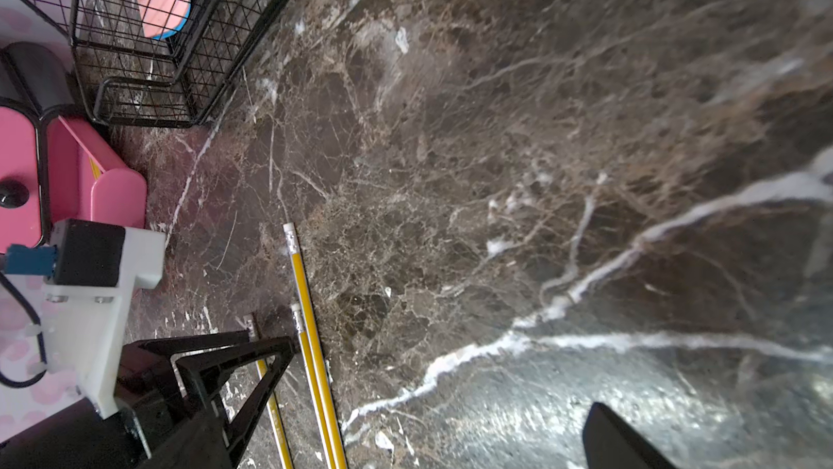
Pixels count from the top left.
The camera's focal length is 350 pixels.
Operator: how far left right up down to get on the yellow strip at pixel <286, 466>
Robot: Left 8.5 cm, then down 19.9 cm.
Operator: What forward advance puts the fingertips level with the yellow strip at pixel <286, 466>?
Robot: Approximately 11.3 cm.
